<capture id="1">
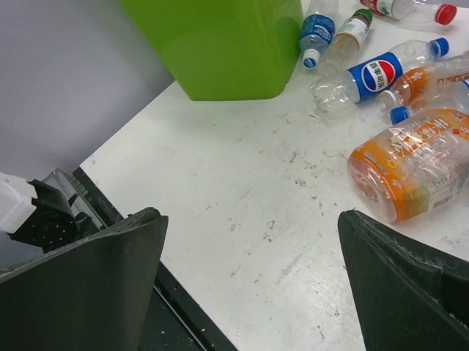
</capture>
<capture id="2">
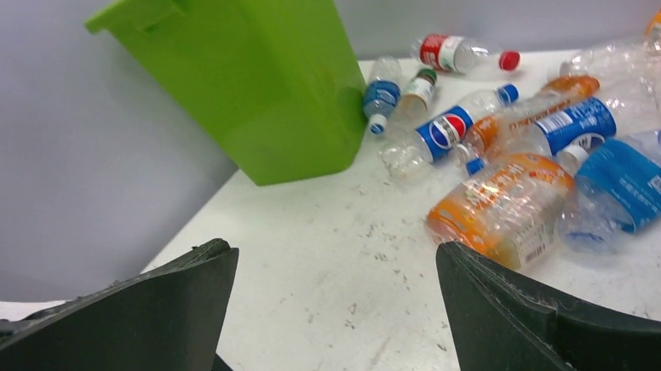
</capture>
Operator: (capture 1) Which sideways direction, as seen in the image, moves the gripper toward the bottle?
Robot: Right.
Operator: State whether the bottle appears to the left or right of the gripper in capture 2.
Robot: Right.
